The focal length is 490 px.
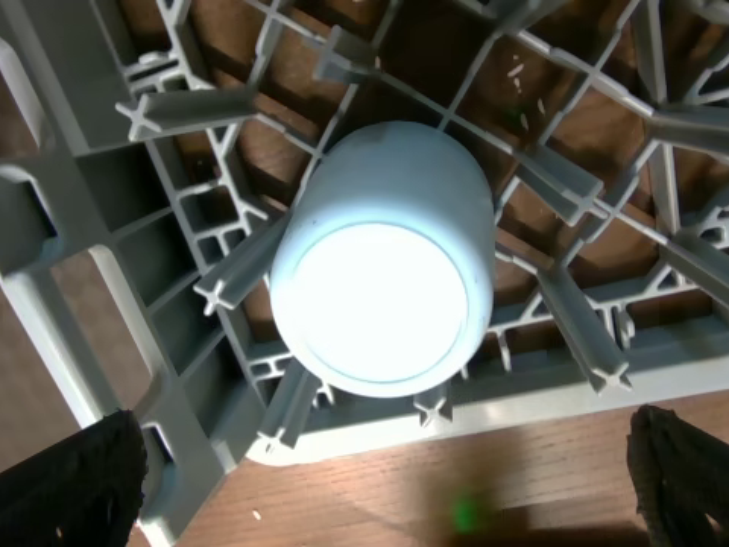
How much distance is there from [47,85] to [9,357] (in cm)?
18.5

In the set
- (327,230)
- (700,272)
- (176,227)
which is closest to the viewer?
(327,230)

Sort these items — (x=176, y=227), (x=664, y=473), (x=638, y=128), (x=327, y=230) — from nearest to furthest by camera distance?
(x=664, y=473), (x=327, y=230), (x=638, y=128), (x=176, y=227)

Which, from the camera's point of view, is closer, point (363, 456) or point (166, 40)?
point (166, 40)

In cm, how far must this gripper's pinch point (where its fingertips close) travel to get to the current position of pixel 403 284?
4.0

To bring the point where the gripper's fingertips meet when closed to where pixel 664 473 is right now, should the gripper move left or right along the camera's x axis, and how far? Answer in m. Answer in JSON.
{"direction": "right", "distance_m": 0.046}

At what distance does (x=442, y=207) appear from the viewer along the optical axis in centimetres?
11.7

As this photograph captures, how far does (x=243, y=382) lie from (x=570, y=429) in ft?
0.562

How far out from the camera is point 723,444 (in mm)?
72

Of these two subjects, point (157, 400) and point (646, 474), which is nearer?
point (646, 474)

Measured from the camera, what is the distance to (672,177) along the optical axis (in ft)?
0.614

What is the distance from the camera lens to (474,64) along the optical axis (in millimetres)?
183

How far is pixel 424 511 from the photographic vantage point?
28.8cm

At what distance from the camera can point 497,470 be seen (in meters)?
0.272

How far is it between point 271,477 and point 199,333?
4.55 inches

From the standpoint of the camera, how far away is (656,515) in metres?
0.080

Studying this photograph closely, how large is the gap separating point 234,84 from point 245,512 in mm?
248

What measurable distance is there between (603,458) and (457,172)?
199 millimetres

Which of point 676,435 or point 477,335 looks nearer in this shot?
point 676,435

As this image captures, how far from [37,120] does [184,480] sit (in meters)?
0.138

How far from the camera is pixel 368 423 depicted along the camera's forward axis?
0.764 ft

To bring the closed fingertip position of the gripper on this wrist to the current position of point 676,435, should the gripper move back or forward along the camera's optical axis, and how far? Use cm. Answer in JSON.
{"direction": "back", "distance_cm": 1.7}

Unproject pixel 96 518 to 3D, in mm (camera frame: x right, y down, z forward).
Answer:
(-47, 43, 87)

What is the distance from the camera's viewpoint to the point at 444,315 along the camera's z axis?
12.0 centimetres

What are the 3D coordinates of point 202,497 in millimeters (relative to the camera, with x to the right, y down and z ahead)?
(-64, 89, 197)

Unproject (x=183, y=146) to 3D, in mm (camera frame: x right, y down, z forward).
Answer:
(-83, -58, 226)

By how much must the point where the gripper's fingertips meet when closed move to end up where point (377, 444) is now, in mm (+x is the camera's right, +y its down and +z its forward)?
(4, 48, 142)
